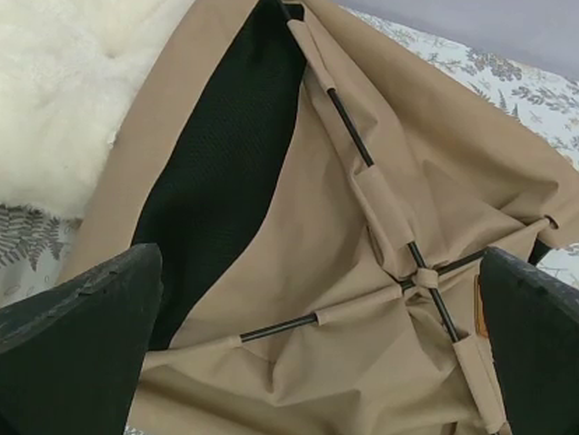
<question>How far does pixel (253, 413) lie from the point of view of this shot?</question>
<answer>42.8 cm</answer>
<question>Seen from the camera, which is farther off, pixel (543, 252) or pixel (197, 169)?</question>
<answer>Pixel (543, 252)</answer>
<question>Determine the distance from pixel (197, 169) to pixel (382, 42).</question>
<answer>21.3 cm</answer>
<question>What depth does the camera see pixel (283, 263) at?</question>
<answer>47.4 cm</answer>
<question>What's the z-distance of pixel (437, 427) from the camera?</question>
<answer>44.9 cm</answer>
